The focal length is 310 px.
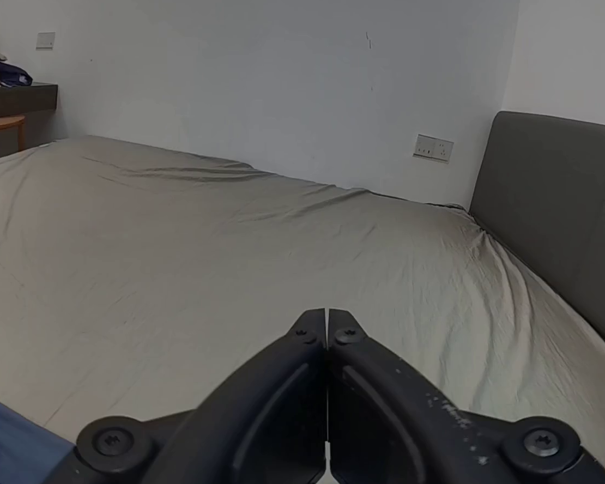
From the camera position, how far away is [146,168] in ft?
3.499

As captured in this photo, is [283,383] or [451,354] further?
[451,354]

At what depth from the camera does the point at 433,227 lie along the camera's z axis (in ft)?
3.519

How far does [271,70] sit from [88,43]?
1024mm

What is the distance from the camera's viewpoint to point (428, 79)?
110.6cm

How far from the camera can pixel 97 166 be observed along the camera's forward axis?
98.4 cm

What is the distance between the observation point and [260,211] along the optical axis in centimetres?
94.0

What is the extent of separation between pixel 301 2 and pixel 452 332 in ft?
4.220

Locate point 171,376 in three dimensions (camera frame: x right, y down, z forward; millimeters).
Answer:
(-180, 191, 385)

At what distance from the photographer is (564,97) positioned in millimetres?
718

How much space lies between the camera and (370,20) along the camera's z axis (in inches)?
40.16

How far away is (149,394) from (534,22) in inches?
65.28

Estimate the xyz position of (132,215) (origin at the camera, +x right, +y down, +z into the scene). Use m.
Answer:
(-0.450, -0.051, 0.746)

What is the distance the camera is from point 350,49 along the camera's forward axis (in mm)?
1084

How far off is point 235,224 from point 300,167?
0.593m

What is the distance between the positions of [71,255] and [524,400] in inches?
34.38

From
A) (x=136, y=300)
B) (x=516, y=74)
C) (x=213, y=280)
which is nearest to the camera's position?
(x=136, y=300)

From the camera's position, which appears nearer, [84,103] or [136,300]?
[136,300]

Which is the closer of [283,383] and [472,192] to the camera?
[283,383]

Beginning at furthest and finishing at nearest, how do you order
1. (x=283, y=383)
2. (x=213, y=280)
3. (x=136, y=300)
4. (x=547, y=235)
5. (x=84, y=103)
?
(x=84, y=103)
(x=547, y=235)
(x=213, y=280)
(x=136, y=300)
(x=283, y=383)

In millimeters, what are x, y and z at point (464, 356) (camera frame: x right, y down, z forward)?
(283, 221, 493)

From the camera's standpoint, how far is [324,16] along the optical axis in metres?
1.029

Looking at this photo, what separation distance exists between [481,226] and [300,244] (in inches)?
33.69
